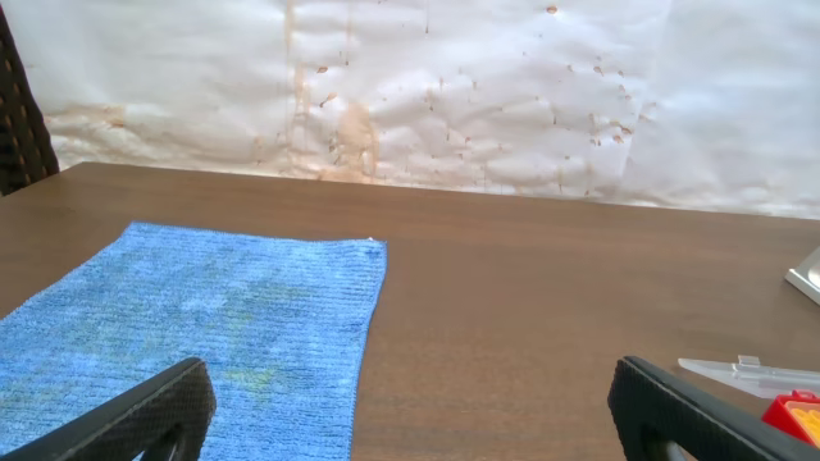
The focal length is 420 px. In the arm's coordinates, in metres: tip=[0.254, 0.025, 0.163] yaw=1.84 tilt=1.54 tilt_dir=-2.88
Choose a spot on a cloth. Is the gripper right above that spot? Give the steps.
Cloth: at (254, 302)
Going straight down, the gripper lands: below the picture
Error right in the picture ≈ -0.136 m
Error up in the picture ≈ 0.222 m
Picture right, in the arm's axes = (cos(yaw), sin(yaw)) = (cos(1.84), sin(1.84)) = (-0.266, 0.964)
Picture up, in the arm's axes = (-sin(yaw), cos(yaw)) = (-0.964, -0.266)
Move = error right · picture right + error up · picture up = -0.136 · (-0.266, 0.964) + 0.222 · (-0.964, -0.266) = (-0.178, -0.190) m
Goal = tip + move = (0.254, 0.025) + (-0.178, -0.190) = (0.076, -0.165) m
Length of the move = √((-0.178)² + (-0.190)²) = 0.260 m
Lined up (within 0.02 m)? 0.260 ≥ 0.02, so no
